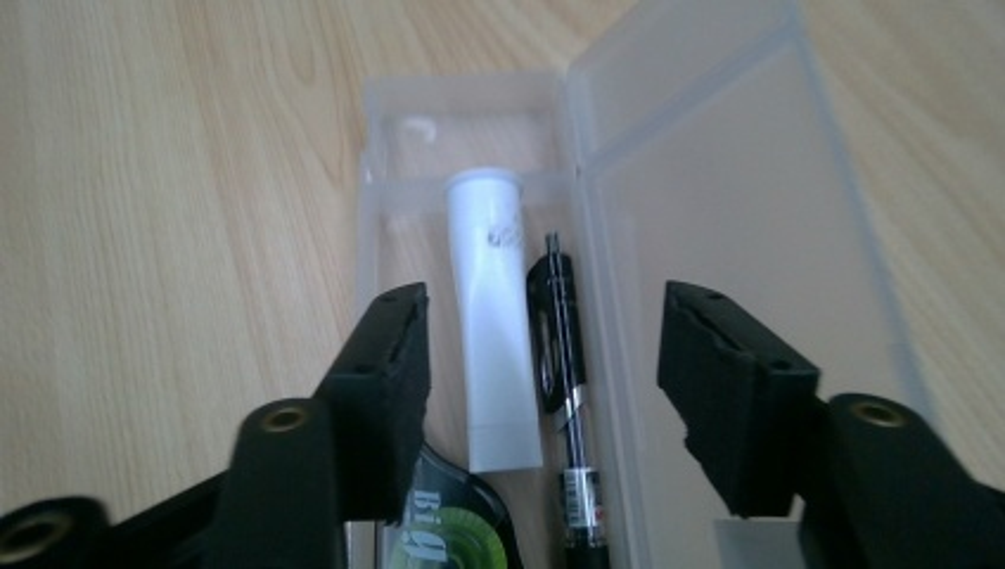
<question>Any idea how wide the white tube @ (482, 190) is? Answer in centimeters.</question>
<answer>Probably around 2.0 centimeters.</answer>
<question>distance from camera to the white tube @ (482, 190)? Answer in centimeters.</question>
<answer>The depth is 16.0 centimeters.</answer>
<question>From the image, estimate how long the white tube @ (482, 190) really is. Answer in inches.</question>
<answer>Probably 3.5 inches.</answer>
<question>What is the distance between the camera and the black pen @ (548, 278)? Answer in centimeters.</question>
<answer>The camera is 16.5 centimeters from the black pen @ (548, 278).</answer>
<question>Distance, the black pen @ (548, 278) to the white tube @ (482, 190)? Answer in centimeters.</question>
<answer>Straight line: 3.5 centimeters.</answer>
